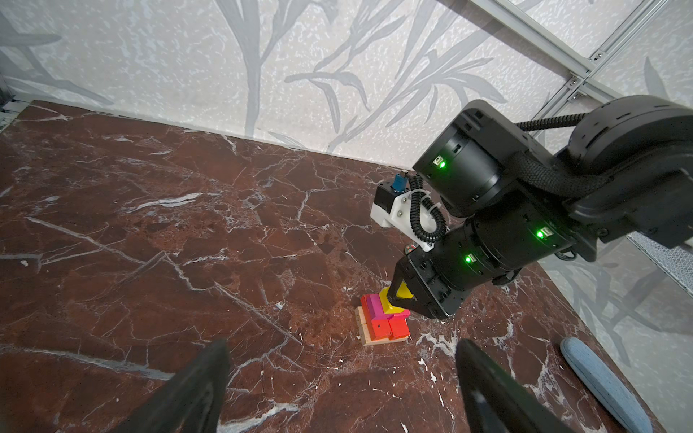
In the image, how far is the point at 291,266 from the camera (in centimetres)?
39.0

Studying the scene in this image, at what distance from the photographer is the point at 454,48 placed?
22.01 inches

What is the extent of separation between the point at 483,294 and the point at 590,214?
0.433 m

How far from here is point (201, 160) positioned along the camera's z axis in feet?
1.493

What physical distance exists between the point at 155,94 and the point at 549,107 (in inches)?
39.88

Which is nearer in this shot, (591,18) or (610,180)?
(610,180)

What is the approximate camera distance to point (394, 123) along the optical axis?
655 mm

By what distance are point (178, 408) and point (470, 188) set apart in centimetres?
19.9

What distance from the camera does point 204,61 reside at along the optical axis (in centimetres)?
45.4

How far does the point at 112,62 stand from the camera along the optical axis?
420 millimetres

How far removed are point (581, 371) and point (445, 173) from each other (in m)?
0.561

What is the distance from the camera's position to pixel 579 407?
43.5 cm

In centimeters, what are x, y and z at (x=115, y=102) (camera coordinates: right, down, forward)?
(-43.8, -20.2, 46.2)

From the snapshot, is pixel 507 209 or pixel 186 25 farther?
pixel 186 25

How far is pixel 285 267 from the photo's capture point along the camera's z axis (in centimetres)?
38.5

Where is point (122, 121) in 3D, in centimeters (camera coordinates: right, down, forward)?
(-40.4, -16.2, 44.1)

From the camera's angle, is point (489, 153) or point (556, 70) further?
point (556, 70)
